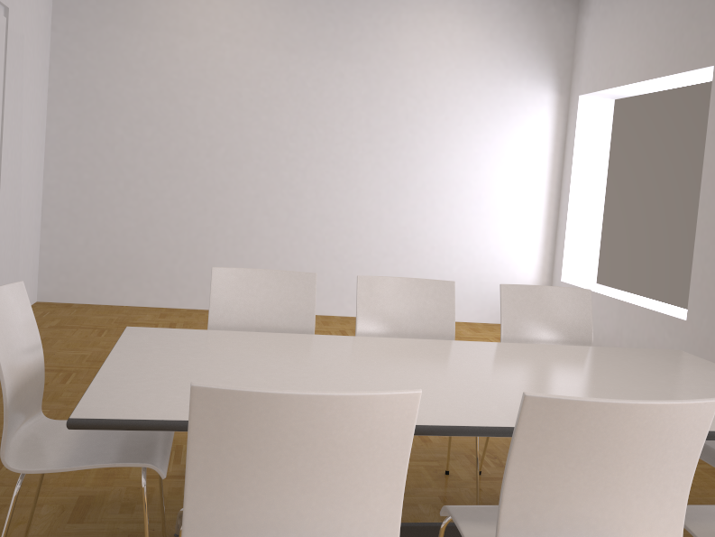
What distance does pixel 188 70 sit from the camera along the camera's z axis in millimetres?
7691

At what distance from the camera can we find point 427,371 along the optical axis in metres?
2.77

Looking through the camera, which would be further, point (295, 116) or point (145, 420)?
point (295, 116)

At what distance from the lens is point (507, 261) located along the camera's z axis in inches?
332

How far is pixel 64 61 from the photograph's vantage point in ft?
24.6

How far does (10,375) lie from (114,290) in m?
5.56

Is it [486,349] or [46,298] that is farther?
[46,298]

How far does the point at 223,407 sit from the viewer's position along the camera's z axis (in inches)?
63.5

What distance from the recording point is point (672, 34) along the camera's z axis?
6.44m

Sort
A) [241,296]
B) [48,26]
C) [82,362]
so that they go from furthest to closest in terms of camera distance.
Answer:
[48,26]
[82,362]
[241,296]

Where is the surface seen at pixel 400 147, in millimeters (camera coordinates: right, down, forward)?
(443, -1234, 8114)

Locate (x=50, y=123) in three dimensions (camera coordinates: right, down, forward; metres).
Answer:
(-2.87, -1.36, 7.55)

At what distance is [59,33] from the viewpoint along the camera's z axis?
747 cm

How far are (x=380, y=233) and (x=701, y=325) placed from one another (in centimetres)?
337

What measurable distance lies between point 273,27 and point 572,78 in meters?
3.15

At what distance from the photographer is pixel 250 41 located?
775 cm

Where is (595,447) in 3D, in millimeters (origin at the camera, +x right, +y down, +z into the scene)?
(529, 397, 1772)

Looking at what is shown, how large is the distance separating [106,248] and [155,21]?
2213mm

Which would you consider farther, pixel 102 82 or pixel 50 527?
pixel 102 82

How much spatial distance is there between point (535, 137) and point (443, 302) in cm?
504

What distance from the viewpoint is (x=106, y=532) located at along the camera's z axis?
3008mm

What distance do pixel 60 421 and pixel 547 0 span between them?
7.03 meters

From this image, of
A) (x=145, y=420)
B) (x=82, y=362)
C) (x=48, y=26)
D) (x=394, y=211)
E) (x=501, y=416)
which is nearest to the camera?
(x=145, y=420)
